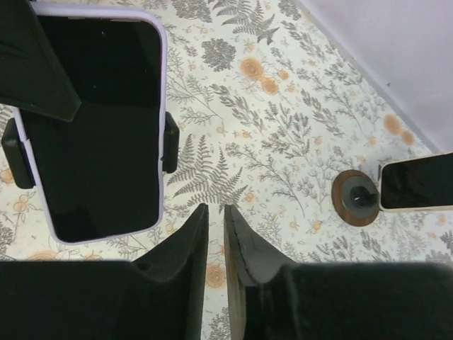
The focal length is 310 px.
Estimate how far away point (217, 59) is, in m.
0.48
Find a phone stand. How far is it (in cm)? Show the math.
Position in the image: (355, 194)
Edge pixels: (355, 170), (355, 226)
Span in pixels = 226 - 170 = 56 px
Real span ≈ 9.3 cm
Depth = focal length · real span / span in pixels = 310 · 9.3 / 56 = 51.5 cm
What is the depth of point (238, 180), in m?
0.45
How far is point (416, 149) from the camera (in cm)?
57.5
